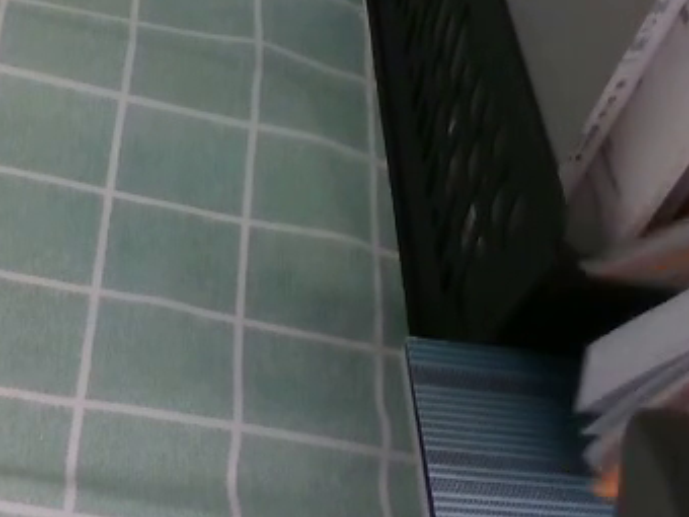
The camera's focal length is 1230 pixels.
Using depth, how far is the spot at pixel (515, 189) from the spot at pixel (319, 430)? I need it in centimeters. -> ~10.0 cm
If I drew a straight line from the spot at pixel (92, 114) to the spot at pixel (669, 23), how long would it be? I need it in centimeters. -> ~21.5 cm
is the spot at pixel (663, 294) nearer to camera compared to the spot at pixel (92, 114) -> Yes
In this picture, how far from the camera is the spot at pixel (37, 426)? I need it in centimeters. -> ~36.5 cm
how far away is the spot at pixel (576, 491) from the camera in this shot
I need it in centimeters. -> ~34.4 cm
